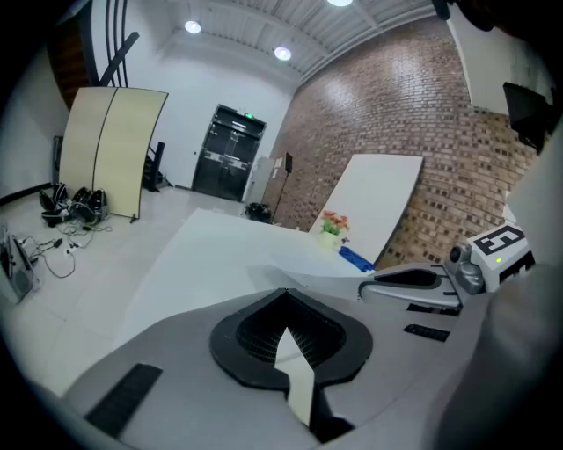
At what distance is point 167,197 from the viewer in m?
2.80

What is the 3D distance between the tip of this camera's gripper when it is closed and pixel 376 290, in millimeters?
90

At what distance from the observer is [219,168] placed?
4.41 meters

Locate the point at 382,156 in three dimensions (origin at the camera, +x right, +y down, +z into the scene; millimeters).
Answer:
(1093, -744, 1200)

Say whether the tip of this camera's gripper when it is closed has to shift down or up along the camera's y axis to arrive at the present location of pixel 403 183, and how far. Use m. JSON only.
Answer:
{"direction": "up", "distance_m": 0.417}

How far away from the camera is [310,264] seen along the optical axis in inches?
17.10

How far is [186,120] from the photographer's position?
321.4cm

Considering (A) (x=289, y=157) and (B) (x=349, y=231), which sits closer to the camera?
(B) (x=349, y=231)

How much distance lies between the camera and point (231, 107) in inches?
144.41

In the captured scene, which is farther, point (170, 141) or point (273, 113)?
point (273, 113)

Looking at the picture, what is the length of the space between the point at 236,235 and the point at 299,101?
5360 millimetres

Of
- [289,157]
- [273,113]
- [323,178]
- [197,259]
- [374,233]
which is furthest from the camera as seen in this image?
[273,113]

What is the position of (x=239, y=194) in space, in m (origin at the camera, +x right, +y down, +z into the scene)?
(-1.773, -1.138, 5.072)

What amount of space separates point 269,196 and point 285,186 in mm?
892

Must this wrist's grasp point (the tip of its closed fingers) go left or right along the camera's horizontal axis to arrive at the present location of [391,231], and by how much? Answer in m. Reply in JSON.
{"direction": "right", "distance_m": 0.872}

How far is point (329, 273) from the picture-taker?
1.342 ft

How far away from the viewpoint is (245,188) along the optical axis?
509.0 centimetres

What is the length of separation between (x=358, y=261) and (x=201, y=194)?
5.12m

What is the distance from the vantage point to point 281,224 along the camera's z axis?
9.792 feet

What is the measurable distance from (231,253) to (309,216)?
78.11 inches

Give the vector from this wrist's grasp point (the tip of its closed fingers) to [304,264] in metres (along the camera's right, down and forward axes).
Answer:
(0.059, 0.081, 0.314)

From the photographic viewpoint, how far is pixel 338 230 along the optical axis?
0.67 metres

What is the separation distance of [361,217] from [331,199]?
0.50 metres

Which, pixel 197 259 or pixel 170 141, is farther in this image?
pixel 170 141

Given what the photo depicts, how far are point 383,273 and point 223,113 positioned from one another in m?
5.78

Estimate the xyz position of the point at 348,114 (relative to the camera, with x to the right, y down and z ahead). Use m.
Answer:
(1.089, -1.843, 1.749)

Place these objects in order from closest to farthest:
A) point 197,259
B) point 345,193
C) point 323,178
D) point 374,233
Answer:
point 197,259, point 374,233, point 345,193, point 323,178
